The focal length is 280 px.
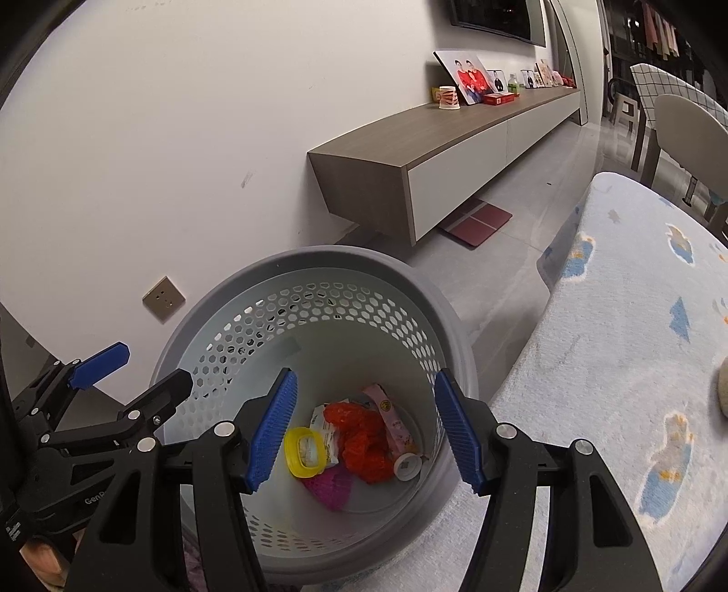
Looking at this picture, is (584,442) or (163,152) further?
(163,152)

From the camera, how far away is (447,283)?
0.79 meters

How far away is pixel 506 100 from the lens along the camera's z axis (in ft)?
2.48

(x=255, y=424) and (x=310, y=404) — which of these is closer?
(x=255, y=424)

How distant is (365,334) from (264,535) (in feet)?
0.73

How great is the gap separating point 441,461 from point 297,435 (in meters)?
0.30

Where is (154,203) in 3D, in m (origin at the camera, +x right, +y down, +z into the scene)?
(-0.454, -0.232, 0.443)

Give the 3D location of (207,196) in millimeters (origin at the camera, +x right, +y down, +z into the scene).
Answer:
(-360, -260, 527)

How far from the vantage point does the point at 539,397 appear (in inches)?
5.69

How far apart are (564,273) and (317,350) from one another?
0.931 ft

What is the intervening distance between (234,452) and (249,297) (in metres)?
0.22

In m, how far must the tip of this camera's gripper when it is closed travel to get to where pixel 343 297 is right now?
0.15

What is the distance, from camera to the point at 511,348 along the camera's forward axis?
2.075 feet

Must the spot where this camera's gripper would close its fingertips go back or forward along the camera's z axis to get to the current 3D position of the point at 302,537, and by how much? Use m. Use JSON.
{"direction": "forward", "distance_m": 0.042}

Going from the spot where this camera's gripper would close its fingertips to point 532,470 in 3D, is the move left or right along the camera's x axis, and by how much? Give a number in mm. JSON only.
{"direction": "right", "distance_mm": 44}

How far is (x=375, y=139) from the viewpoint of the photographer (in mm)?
606

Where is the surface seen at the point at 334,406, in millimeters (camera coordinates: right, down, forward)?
(-40, 121, 339)

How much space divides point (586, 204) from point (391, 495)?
45.6 cm

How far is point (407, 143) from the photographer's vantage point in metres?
0.55

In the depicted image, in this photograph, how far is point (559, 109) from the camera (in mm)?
1031

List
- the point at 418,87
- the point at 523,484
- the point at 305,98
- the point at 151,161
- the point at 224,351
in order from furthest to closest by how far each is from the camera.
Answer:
the point at 418,87
the point at 305,98
the point at 151,161
the point at 224,351
the point at 523,484

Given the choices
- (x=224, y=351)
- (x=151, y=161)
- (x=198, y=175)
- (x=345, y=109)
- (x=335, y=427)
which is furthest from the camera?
(x=345, y=109)

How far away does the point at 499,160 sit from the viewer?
29.31 inches

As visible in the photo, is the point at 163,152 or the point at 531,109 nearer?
the point at 163,152

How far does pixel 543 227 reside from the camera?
850 millimetres

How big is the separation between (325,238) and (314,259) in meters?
0.62

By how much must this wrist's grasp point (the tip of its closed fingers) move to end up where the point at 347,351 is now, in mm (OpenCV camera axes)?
(-23, 13, 206)
